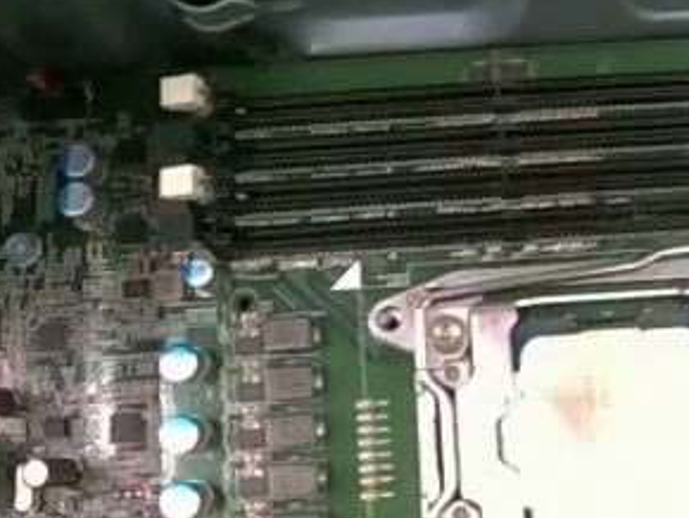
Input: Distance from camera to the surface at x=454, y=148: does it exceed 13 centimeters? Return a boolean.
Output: true
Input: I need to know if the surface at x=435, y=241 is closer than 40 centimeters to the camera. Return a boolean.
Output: true
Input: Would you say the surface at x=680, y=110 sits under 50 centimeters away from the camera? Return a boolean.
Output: true
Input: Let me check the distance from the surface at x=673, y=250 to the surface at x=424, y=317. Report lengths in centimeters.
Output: 5.8 centimeters
